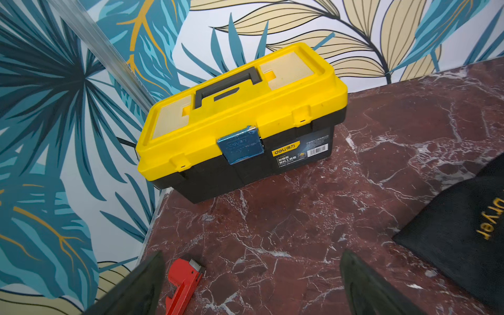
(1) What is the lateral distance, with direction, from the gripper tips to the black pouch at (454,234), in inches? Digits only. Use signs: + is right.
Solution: 9.9
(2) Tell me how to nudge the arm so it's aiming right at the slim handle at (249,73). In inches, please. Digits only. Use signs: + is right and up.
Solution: -0.1, 2.7
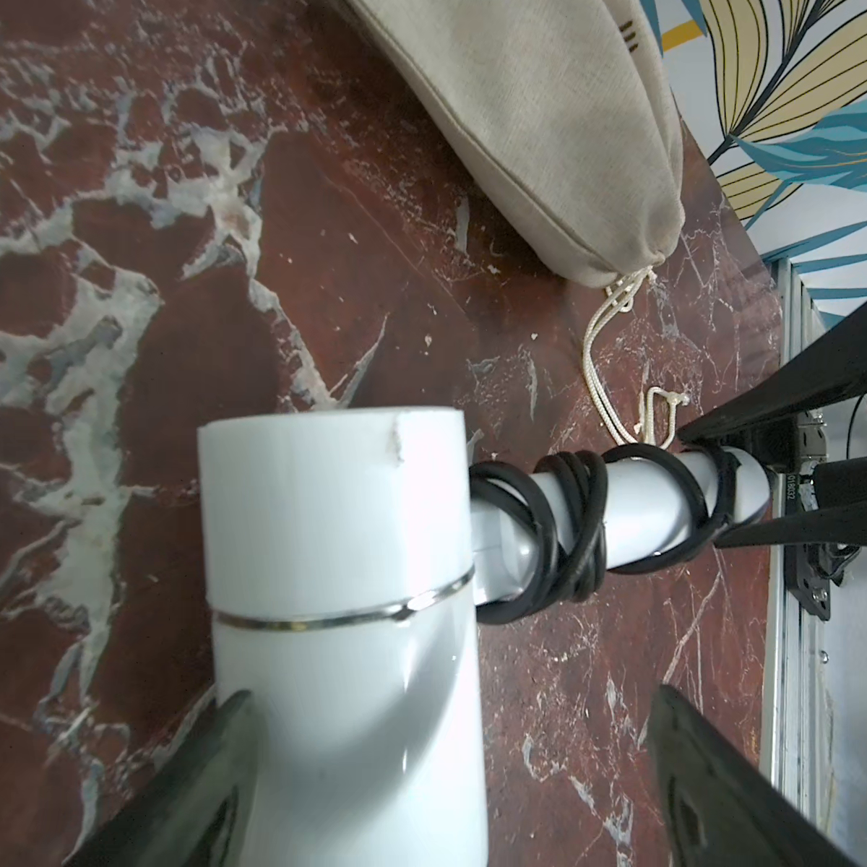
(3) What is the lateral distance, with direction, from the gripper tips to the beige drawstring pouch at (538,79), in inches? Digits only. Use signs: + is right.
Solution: 1.5
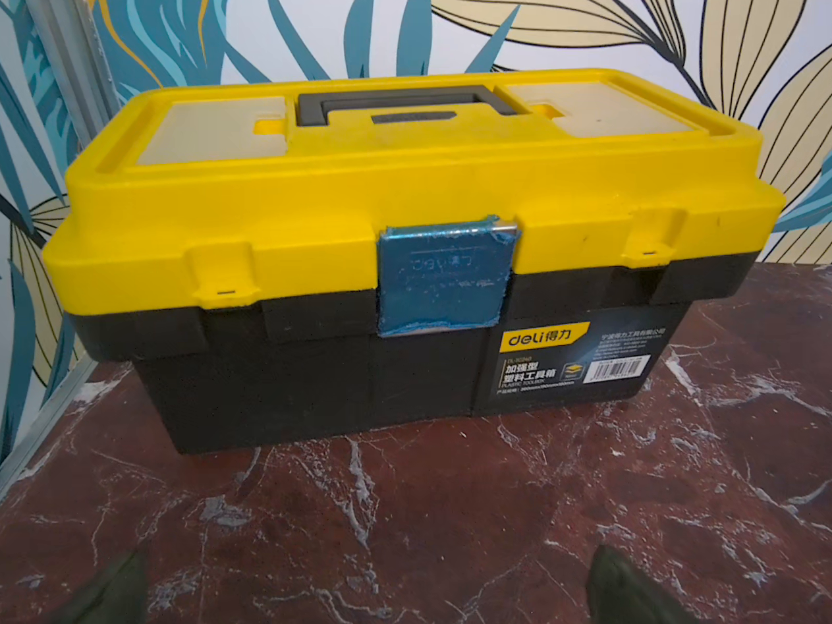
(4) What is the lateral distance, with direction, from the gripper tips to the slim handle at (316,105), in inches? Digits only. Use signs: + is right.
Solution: -1.2
